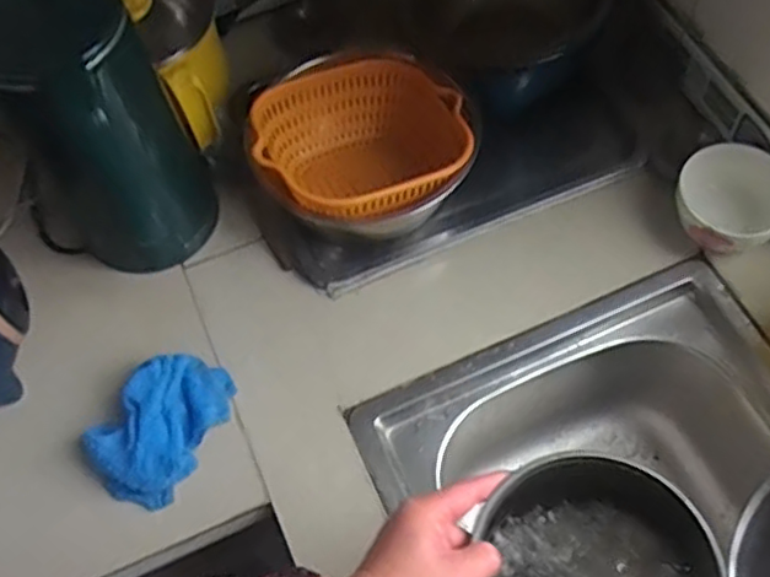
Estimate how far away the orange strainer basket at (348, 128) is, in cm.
75.6
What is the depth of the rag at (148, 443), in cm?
66.8
